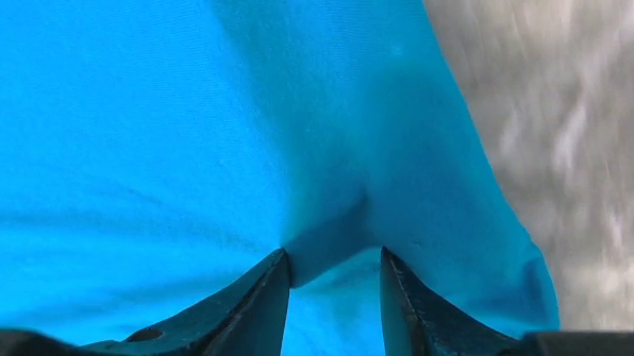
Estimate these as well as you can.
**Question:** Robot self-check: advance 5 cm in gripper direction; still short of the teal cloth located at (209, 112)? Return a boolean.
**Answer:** false

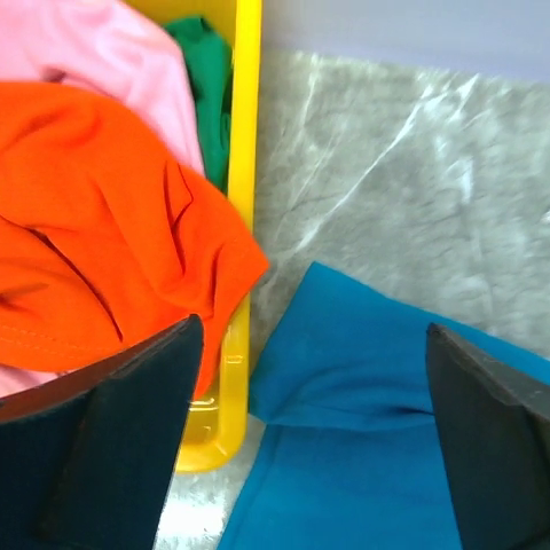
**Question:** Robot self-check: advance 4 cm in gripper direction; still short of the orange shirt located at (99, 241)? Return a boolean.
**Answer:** true

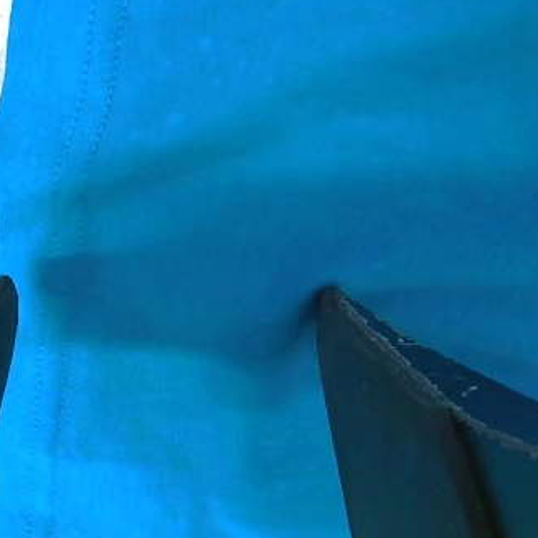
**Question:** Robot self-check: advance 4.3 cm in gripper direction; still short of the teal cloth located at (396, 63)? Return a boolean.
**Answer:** false

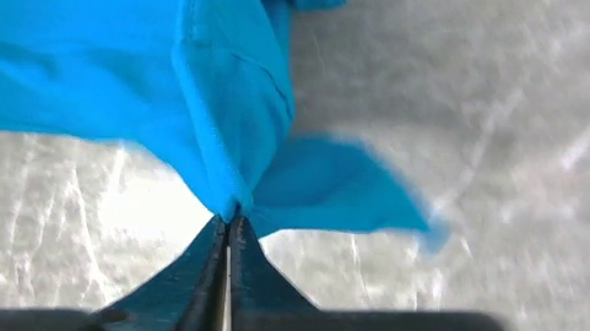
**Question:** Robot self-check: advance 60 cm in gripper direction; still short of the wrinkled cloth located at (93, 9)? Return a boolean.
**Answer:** false

